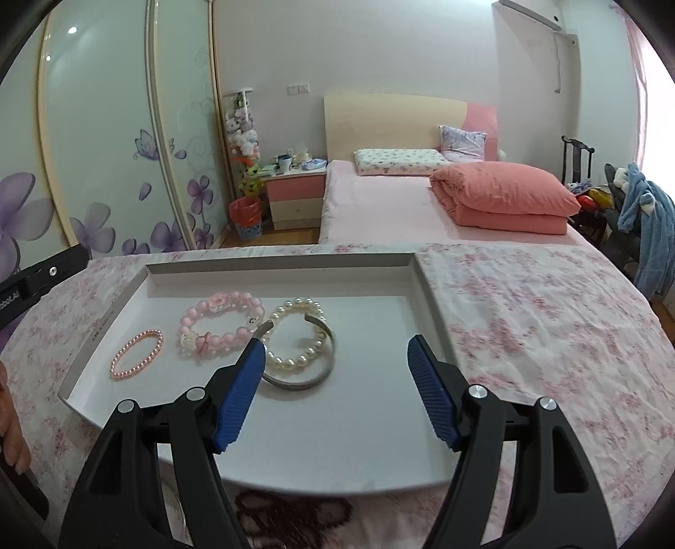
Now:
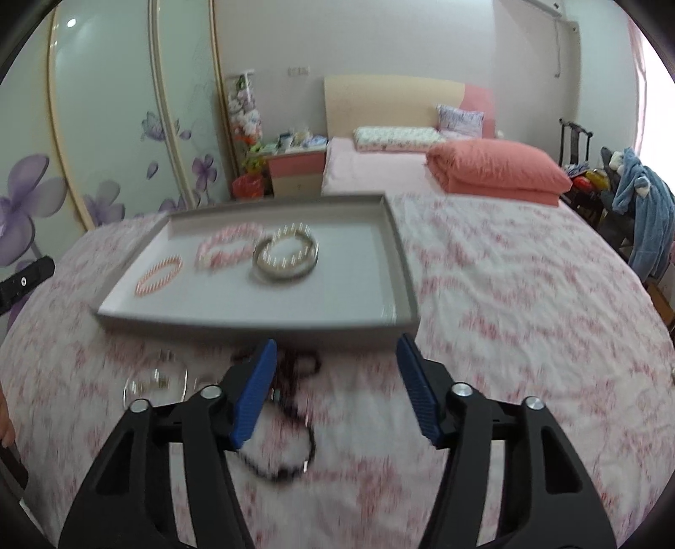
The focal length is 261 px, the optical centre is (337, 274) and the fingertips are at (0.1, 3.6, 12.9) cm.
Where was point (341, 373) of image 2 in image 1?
[376, 518]
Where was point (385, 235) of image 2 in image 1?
[417, 311]
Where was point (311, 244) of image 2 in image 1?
[325, 333]
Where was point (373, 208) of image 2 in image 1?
[399, 271]
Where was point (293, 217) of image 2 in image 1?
[299, 280]
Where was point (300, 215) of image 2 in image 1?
[307, 278]
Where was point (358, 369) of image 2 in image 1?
[397, 513]
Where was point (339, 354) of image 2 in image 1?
[373, 497]
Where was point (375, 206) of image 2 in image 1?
[401, 268]
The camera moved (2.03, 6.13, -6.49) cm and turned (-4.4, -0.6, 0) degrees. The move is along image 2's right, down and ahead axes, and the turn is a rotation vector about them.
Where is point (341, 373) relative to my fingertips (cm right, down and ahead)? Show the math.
In image 1: (376, 518)
Lens distortion: too large to triangulate
Depth ≈ 17.1 cm
Right of the camera ≈ 0.3 cm
Down from the camera ≈ 6.8 cm
Offset = (right, down, depth) - fingertips = (0.3, 6.8, 17.1) - (0.1, 3.6, 12.9) = (0.2, 3.2, 4.2) cm
Between the fingers? no
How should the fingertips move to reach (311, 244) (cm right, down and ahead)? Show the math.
In image 1: (325, 333)
Lens distortion: small
Without the rotation = (325, 333) rotated by (4.4, 0.6, 0) degrees = (328, 312)
Parallax in y = 312 - 244 = 68 px
Pixels from centre = 312 - 274 = 38 px
Depth = (focal length * move down - pixels from centre * move ahead) / parallax = (261 * 6.13 - 38 * (-6.49)) / 68 = (1599.93 - (-246.62)) / 68 = 1846.55 / 68 = 27.2 cm
Right of the camera = (x - centre x) * depth / focal length = (311 - 337) * 27.2 / 261 = -2.7 cm
Down from the camera = (y - centre y) * depth / focal length = (244 - 274) * 27.2 / 261 = -3.1 cm
Offset = (right, down, depth) - fingertips = (-2.7, -3.1, 27.2) - (0.1, 3.6, 12.9) = (-2.8, -6.7, 14.3) cm
Between the fingers? no
